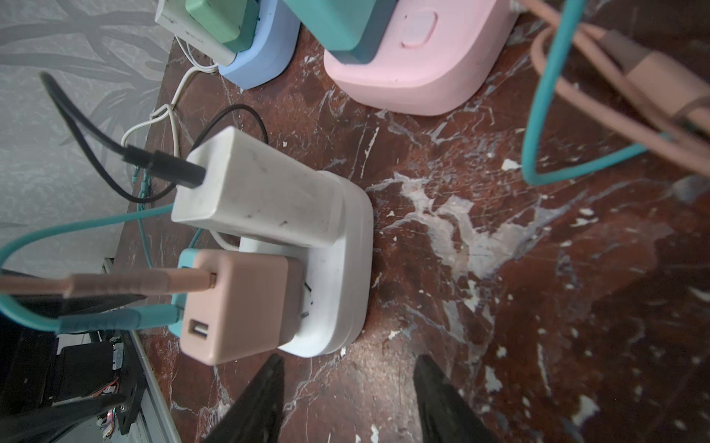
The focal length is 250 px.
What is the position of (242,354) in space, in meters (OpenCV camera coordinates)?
(-0.042, 0.050, 0.102)

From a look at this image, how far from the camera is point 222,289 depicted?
95 millimetres

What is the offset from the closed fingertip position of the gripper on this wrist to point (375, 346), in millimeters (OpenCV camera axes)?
(17, 14, 44)

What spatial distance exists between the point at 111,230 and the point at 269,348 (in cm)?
67.2

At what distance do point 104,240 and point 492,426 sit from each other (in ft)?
2.509

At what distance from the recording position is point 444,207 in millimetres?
128

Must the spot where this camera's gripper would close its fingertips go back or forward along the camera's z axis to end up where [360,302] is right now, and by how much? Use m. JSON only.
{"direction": "forward", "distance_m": 0.040}

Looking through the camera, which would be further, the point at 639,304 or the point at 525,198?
the point at 525,198

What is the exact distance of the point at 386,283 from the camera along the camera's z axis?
0.141m

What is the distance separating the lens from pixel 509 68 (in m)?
0.120

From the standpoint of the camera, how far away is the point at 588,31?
9.8 cm

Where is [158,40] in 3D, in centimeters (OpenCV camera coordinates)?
(-42.5, -38.8, 56.7)

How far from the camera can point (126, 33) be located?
1.735 ft

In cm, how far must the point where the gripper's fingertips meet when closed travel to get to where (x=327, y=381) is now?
7.3

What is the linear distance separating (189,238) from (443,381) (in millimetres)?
326

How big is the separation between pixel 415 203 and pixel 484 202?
3.4 cm

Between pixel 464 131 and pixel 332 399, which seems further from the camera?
pixel 332 399

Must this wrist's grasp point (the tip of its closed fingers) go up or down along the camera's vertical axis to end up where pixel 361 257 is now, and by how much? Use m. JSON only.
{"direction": "up", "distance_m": 0.033}

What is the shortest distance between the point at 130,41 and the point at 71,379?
1.981 feet

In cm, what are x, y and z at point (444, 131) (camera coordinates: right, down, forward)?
(5.3, -4.6, 13.4)

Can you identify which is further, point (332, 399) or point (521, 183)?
point (332, 399)

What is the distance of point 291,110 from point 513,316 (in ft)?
0.697

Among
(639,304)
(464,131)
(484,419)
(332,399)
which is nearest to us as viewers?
(639,304)

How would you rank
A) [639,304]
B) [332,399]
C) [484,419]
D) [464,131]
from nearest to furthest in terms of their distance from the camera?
1. [639,304]
2. [484,419]
3. [464,131]
4. [332,399]

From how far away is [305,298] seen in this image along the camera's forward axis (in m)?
0.134

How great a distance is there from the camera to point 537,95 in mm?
64

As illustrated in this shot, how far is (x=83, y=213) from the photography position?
0.542 metres
